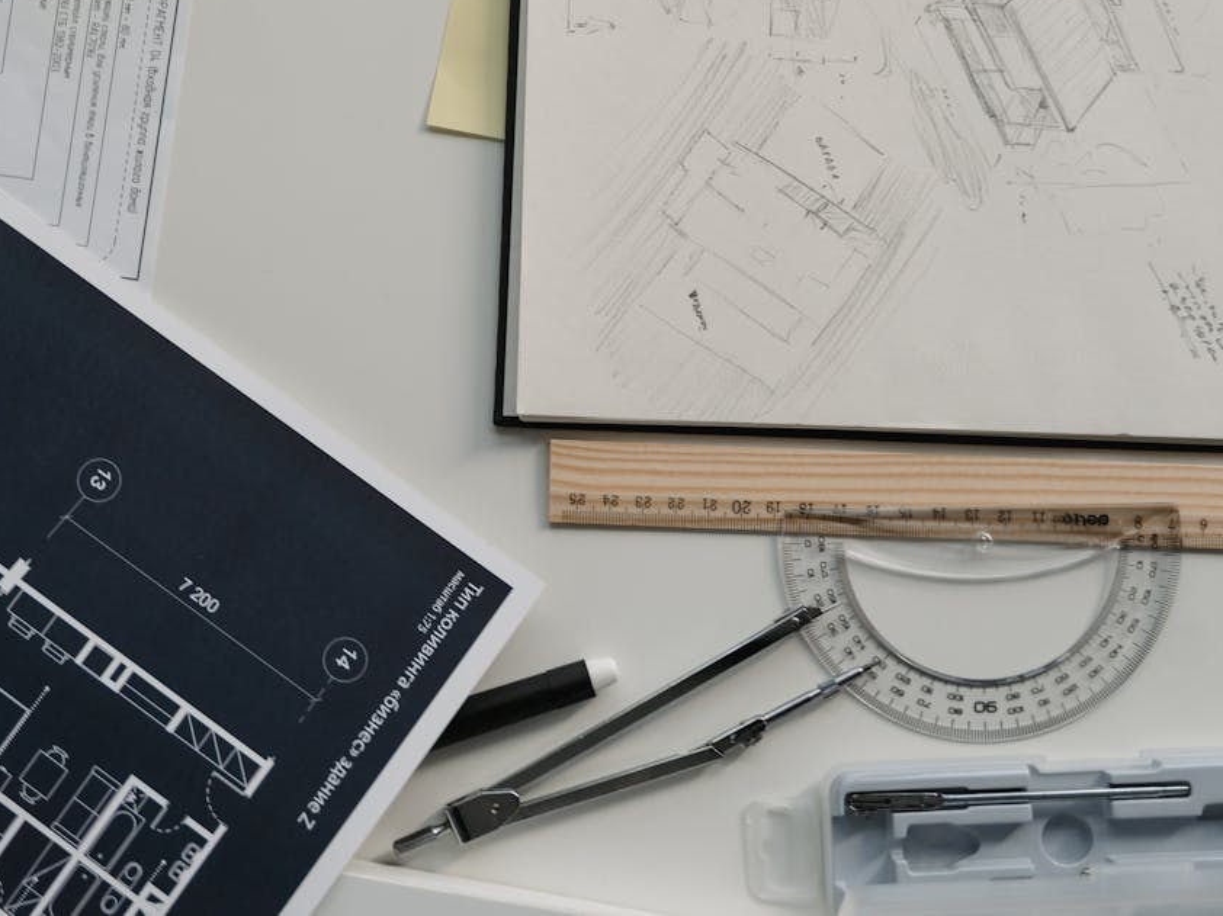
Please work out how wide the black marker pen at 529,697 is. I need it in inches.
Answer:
0.4
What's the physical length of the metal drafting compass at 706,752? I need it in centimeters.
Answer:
13.8
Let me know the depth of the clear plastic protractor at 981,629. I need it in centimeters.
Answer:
51.7
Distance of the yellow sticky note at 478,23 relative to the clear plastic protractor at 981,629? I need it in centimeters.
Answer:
22.2
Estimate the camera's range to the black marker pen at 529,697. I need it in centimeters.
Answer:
50.8
